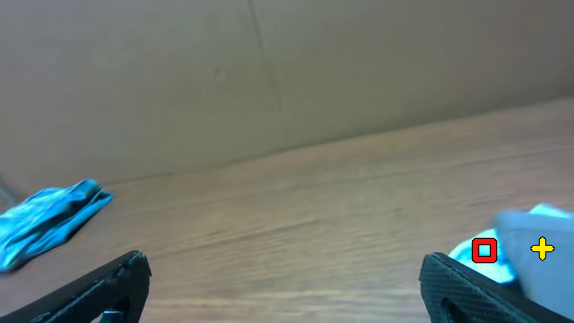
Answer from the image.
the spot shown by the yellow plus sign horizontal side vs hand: Right
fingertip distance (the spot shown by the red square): 269 mm
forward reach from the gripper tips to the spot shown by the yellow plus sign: 115 mm
